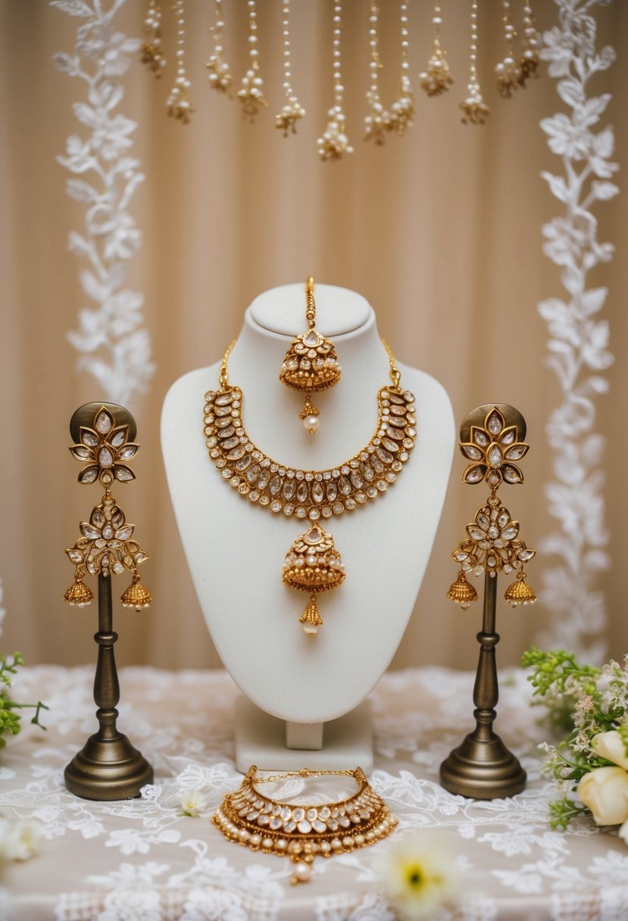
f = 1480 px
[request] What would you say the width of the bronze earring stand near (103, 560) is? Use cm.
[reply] 4.9
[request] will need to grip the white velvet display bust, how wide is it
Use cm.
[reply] 15.6
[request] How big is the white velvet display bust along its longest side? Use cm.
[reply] 28.6
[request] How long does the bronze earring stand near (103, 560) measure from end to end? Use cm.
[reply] 23.3
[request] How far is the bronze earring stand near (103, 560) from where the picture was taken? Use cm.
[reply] 87.4
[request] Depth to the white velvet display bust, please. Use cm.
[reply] 88.5
